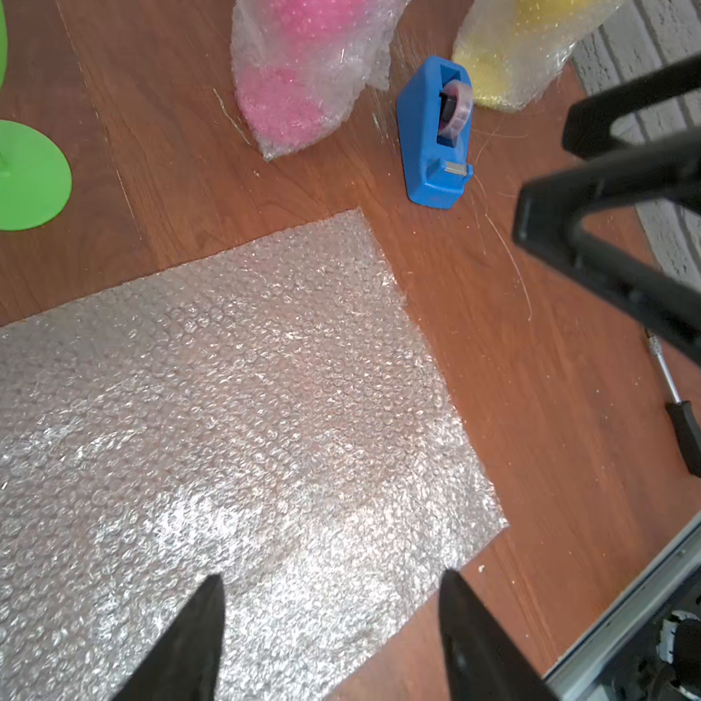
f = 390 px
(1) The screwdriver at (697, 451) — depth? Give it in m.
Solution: I'd say 0.439 m.
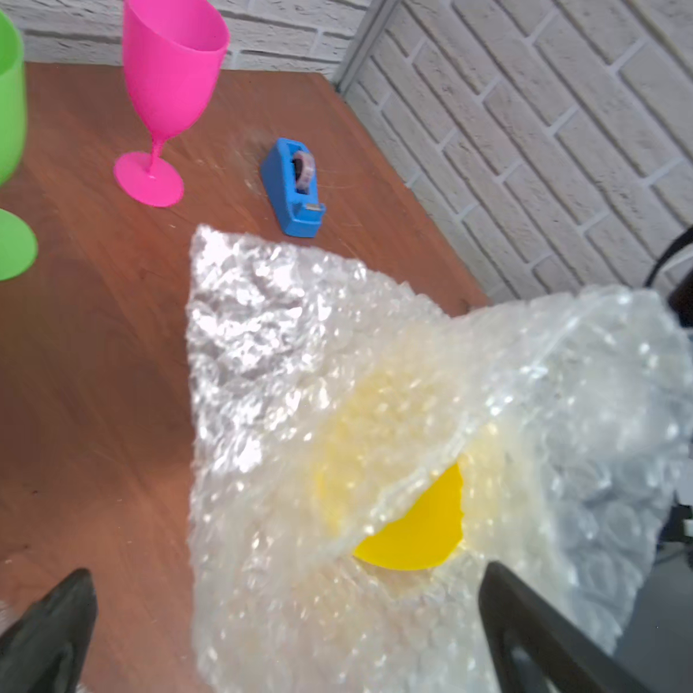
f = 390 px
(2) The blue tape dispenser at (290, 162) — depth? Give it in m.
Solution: I'd say 0.494 m.
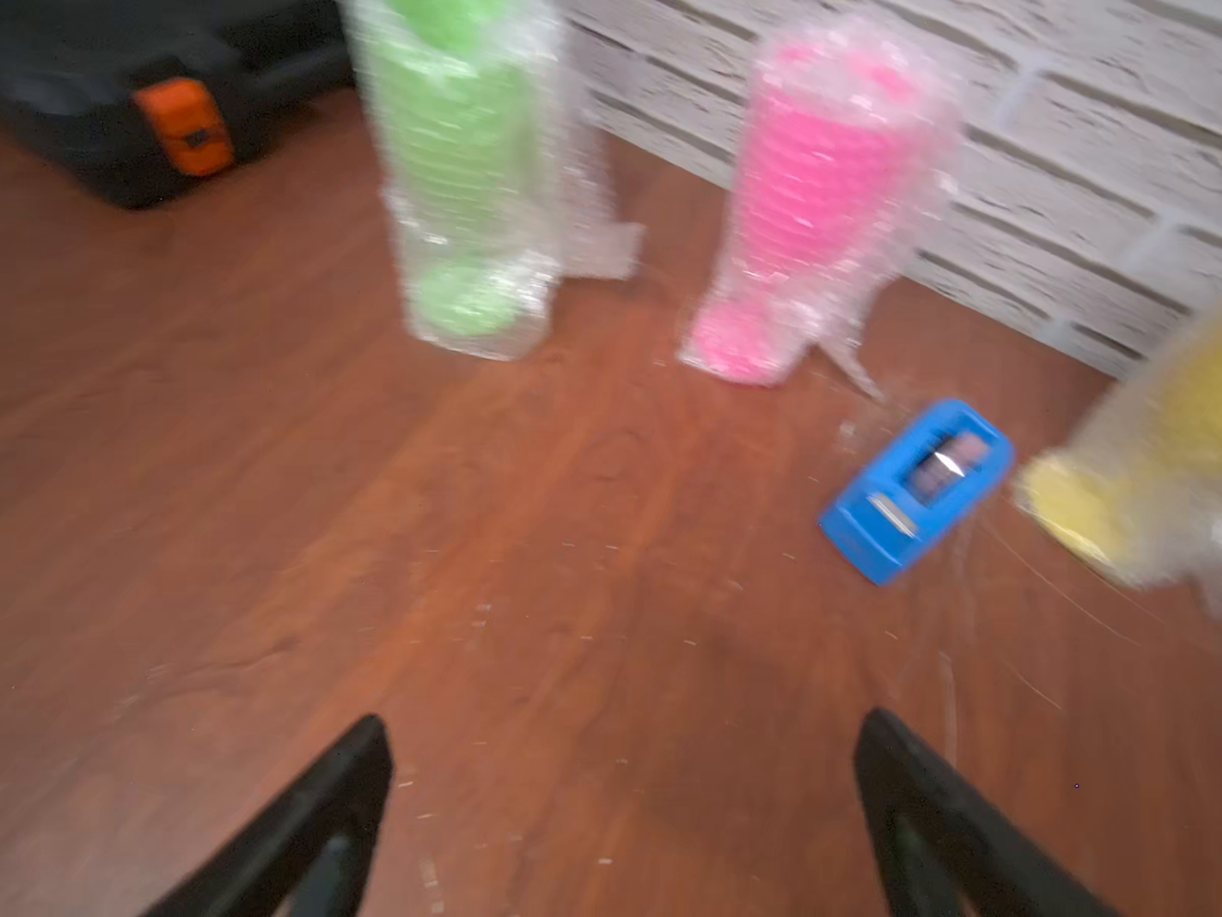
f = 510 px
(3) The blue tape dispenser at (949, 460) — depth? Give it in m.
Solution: I'd say 0.292 m.
